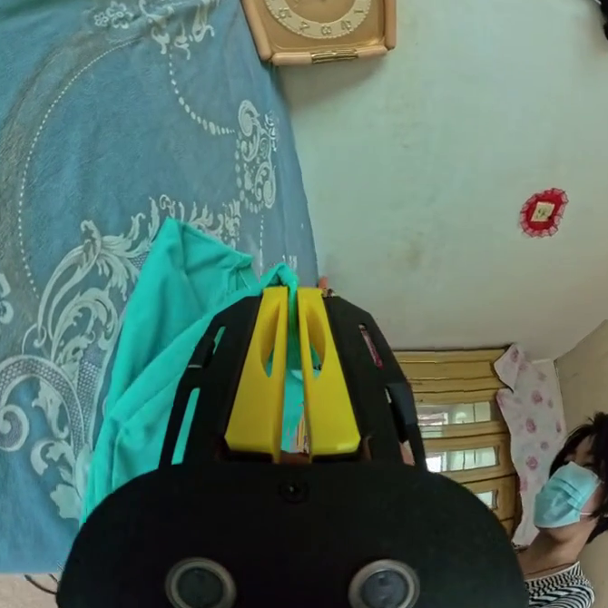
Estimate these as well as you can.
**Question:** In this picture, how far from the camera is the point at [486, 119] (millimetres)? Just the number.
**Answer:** 984

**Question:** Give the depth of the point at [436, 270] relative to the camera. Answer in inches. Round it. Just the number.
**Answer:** 84

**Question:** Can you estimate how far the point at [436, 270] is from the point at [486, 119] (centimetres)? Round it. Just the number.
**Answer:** 137

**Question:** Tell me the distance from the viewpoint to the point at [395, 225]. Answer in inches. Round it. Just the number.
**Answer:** 70

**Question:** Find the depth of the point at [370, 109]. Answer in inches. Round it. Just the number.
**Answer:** 43

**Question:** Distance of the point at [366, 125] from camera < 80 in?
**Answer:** Yes.

